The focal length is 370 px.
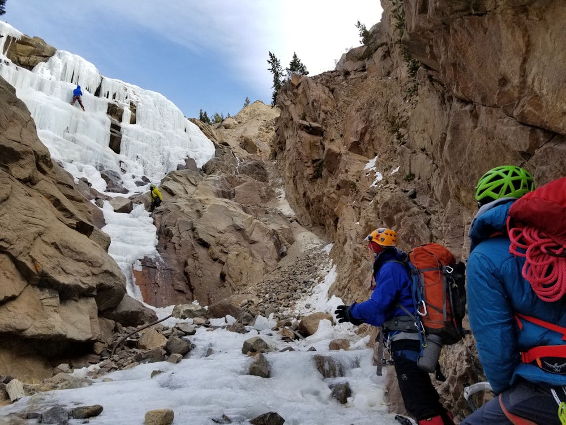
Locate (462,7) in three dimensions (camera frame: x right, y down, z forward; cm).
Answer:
(227, -259, 469)

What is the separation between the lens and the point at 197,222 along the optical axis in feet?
56.4

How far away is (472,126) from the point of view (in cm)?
538

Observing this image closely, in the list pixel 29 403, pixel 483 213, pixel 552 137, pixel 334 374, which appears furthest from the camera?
pixel 334 374

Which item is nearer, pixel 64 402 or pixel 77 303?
pixel 64 402

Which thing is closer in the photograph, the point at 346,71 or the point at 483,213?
the point at 483,213

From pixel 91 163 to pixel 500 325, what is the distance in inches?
1031

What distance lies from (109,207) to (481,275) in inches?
771

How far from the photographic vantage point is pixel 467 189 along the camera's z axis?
5578 mm

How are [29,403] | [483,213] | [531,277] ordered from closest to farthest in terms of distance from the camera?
[531,277], [483,213], [29,403]

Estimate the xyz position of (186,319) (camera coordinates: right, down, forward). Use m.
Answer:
(-2.91, 3.24, 11.22)

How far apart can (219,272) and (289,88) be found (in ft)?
41.7

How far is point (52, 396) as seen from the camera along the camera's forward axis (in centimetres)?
516

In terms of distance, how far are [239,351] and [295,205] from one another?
50.9 feet

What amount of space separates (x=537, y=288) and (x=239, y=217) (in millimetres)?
16925

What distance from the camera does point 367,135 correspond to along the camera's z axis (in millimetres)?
16266

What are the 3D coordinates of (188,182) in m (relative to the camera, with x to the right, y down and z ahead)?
(-5.71, -1.79, 22.39)

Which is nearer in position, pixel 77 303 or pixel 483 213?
pixel 483 213

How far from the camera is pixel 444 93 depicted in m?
7.22

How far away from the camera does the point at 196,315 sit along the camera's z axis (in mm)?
11445

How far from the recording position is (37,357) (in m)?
7.26

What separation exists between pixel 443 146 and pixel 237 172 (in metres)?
21.8

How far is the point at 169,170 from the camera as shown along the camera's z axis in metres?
27.6
